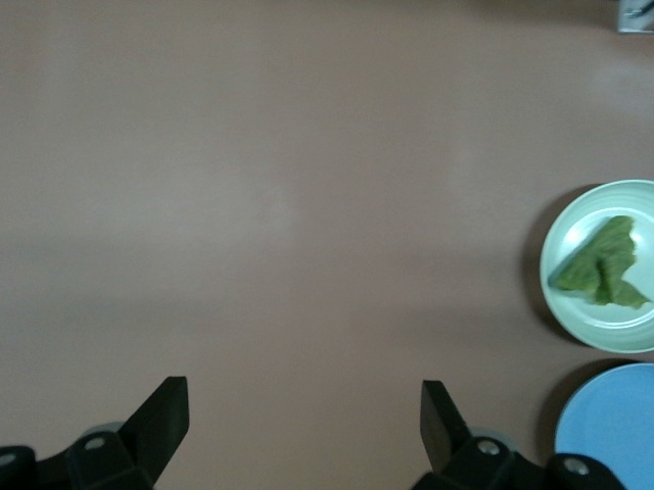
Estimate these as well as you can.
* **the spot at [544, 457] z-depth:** 48.4 centimeters
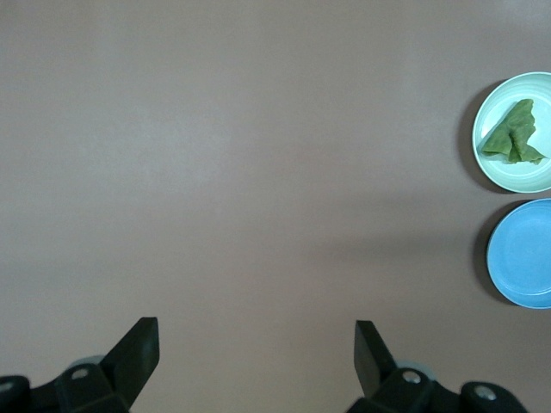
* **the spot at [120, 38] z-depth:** 56.2 centimeters
